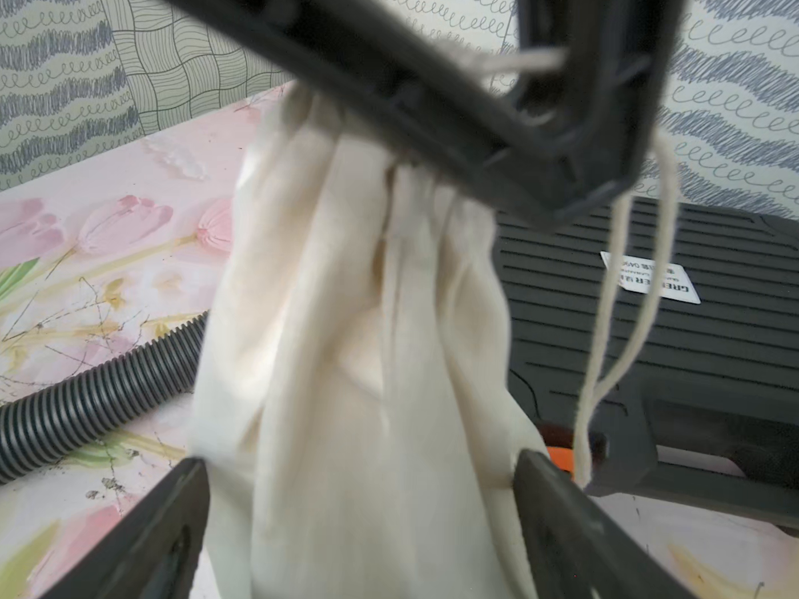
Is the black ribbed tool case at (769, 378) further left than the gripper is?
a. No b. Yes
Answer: a
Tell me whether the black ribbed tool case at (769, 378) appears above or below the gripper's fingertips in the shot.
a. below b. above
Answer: b
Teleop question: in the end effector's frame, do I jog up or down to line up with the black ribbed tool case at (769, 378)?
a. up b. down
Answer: b
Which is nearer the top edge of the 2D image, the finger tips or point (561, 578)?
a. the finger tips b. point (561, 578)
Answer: a
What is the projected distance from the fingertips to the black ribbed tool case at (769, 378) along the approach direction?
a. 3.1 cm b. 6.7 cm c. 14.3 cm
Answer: c
